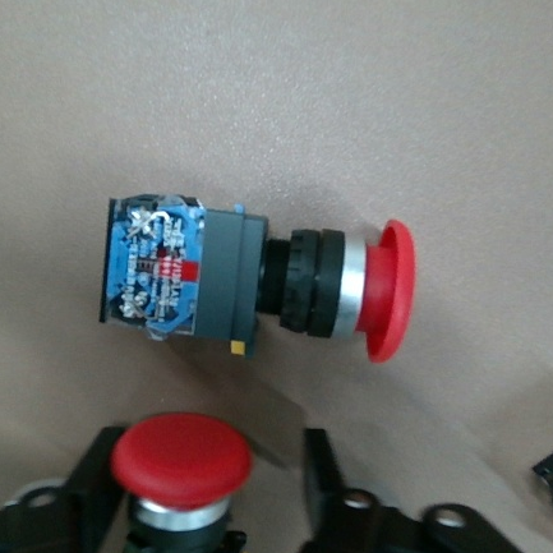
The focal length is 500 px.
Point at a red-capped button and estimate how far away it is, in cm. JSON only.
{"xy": [181, 461], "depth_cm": 13.5}
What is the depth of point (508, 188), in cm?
14.9
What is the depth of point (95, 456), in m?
0.138
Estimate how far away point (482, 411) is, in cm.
15.8
